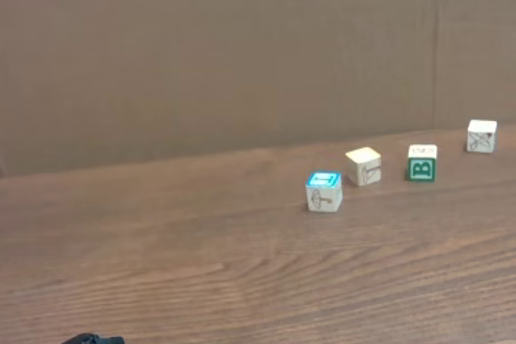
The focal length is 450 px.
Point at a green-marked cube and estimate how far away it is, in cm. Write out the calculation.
Position in the image: (421, 152)
Edge pixels: (422, 145), (422, 180)
Apparent span = 180 − 145 = 35 px
True span ≈ 4.0 cm
Distance from the camera = focal length × true span / apparent span = 450 × 4.0 / 35 = 51.4 cm
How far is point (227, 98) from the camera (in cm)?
61.9
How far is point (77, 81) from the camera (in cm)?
61.6
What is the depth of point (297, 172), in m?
0.551
